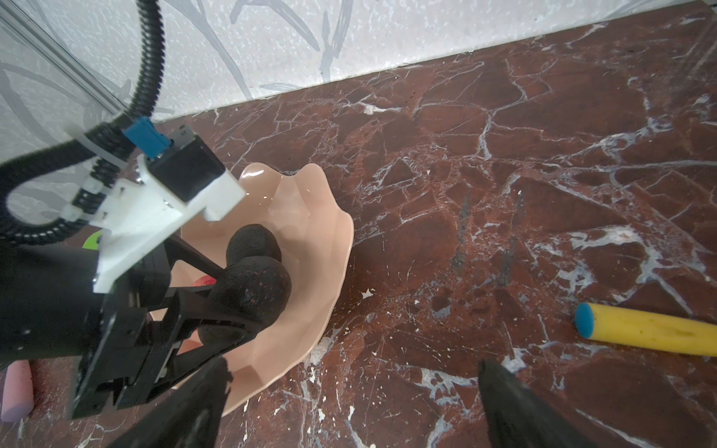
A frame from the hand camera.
the spot at (x=461, y=306) vs the spot at (x=476, y=83) closest	The spot at (x=461, y=306)
the spot at (x=431, y=158) depth	33.6cm
the spot at (x=246, y=298) observed depth	20.5cm
viewer distance to the spot at (x=559, y=145)	28.9cm
estimated 3D distance, the spot at (x=461, y=306) to the spot at (x=246, y=298)	19.3cm
depth to the spot at (x=586, y=68)	33.1cm
lens-to-spot at (x=647, y=388) distance	17.8cm
